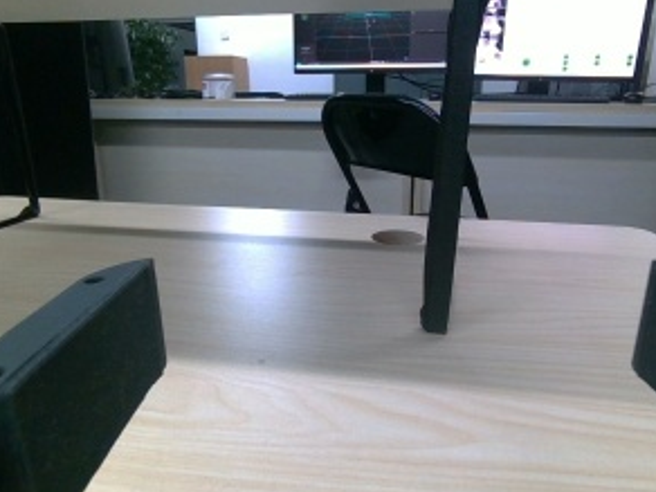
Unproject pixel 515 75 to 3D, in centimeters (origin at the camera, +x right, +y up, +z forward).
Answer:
(66.6, 60.6, 169.2)

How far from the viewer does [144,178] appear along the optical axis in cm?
181.3

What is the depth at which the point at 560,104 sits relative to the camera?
1403mm

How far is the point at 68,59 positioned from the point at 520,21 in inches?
56.68

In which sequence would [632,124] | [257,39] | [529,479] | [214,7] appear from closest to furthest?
1. [529,479]
2. [214,7]
3. [632,124]
4. [257,39]

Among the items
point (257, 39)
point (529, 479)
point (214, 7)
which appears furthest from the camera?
point (257, 39)

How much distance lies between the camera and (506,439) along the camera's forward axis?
18.3 cm

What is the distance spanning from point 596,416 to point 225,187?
1.647m

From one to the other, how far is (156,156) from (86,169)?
30.3 cm

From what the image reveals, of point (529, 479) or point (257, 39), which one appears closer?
point (529, 479)

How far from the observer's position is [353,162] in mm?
1236

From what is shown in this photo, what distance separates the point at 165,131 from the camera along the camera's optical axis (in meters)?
1.733

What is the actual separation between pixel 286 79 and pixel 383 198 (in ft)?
9.640

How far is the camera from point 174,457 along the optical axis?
0.178 metres

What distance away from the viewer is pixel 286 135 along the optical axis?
1634 millimetres

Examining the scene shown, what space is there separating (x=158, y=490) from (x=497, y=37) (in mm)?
1840

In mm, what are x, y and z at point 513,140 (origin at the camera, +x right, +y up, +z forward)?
(572, 326, 1476)

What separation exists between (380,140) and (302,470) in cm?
97.0

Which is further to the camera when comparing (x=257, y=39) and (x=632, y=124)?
(x=257, y=39)

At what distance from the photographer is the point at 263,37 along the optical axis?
13.644ft

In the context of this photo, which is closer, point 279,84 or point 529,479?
point 529,479

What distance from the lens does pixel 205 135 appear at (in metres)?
1.704

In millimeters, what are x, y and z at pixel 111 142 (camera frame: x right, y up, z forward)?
(-776, 372, 1792)
